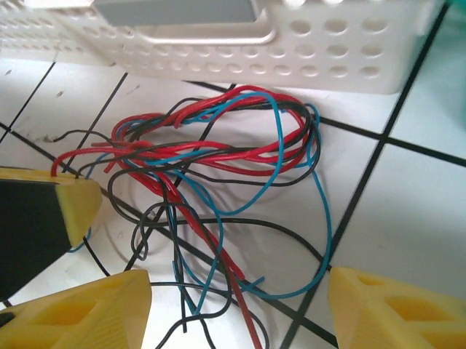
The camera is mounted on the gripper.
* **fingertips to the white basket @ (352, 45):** 0.109 m
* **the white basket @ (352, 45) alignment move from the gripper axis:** 0.049 m to the right / 0.068 m up
